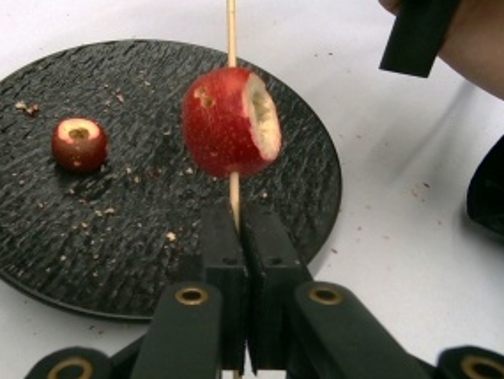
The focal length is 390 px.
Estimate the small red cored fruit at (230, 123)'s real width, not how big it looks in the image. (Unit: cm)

Close to 2.2 cm.

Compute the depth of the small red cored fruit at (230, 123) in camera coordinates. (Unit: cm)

The camera is 8.3 cm from the small red cored fruit at (230, 123).

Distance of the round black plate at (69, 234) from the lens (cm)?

18.1 cm, roughly.

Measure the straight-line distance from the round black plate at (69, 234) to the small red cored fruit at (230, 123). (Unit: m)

I get 0.123 m.

